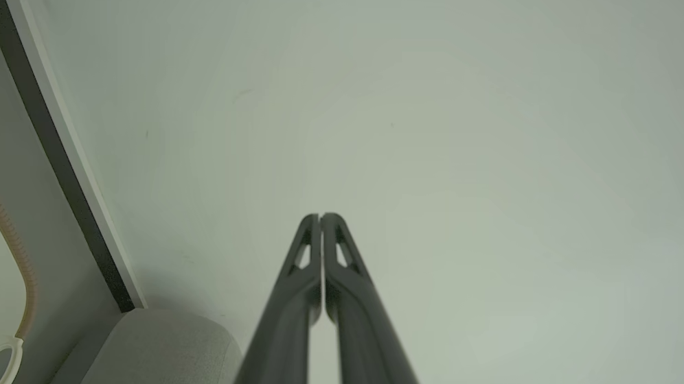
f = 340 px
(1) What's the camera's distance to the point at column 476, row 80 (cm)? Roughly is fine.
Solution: 54 cm.
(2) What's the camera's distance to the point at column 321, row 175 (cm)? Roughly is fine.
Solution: 62 cm.
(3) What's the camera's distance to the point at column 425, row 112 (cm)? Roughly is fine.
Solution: 56 cm.
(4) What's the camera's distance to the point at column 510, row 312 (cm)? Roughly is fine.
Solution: 83 cm.
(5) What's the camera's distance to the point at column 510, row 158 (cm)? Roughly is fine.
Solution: 61 cm.
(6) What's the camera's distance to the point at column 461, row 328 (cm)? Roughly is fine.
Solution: 86 cm.
